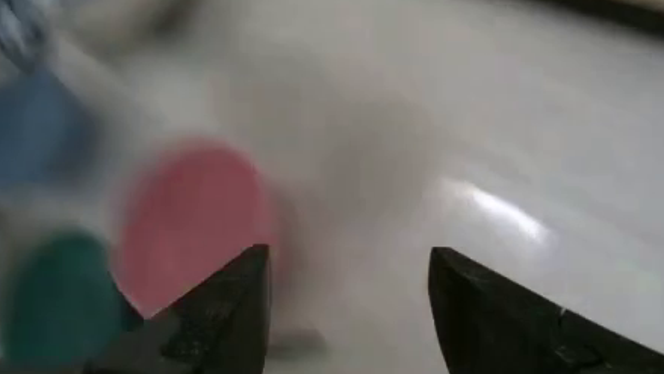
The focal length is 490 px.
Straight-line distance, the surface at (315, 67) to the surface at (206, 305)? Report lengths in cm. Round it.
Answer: My estimate is 43cm.
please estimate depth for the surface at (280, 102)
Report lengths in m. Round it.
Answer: 0.48m, roughly.
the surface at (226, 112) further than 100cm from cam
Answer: no
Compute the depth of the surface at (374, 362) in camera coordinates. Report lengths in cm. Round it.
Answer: Its depth is about 38cm.
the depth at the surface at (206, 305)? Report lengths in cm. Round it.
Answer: The depth is 7cm.
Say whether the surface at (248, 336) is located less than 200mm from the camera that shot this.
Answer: yes
